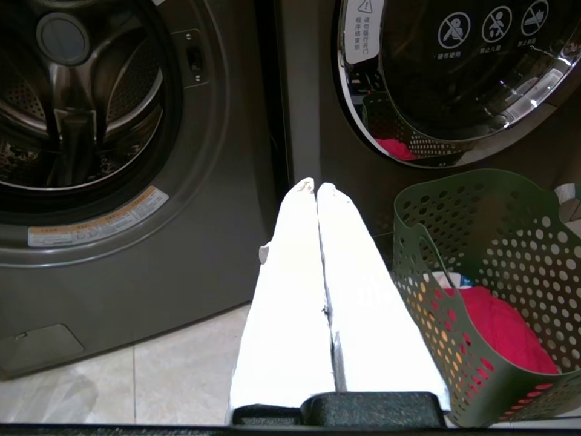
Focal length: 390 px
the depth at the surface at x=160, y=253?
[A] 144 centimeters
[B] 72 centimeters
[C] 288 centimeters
B
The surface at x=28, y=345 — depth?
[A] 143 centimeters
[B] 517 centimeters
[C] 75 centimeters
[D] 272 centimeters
C
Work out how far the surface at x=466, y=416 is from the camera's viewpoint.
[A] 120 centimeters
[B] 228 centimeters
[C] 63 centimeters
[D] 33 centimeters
C
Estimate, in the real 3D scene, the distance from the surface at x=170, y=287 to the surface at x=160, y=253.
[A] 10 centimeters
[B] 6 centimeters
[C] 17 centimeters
A
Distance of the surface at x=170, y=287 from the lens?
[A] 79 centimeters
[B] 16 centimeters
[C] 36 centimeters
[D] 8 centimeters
A
